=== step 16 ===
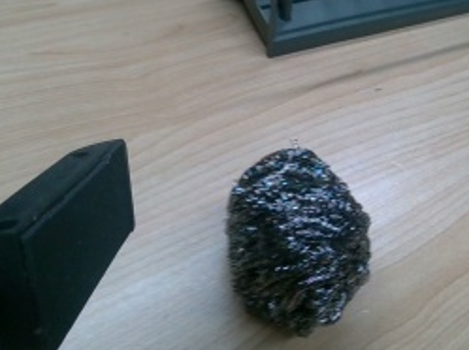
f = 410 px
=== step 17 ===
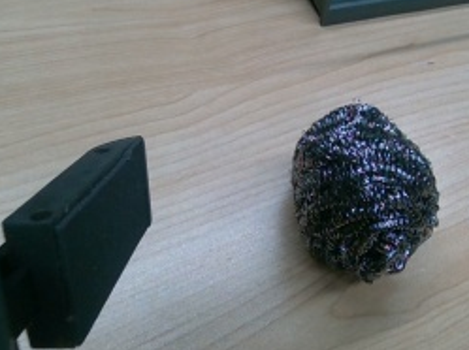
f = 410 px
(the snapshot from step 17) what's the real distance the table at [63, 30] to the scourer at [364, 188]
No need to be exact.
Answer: approx. 0.21 m
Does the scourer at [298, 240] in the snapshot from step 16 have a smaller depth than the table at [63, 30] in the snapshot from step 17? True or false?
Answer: true
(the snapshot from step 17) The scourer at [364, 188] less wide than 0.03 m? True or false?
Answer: false
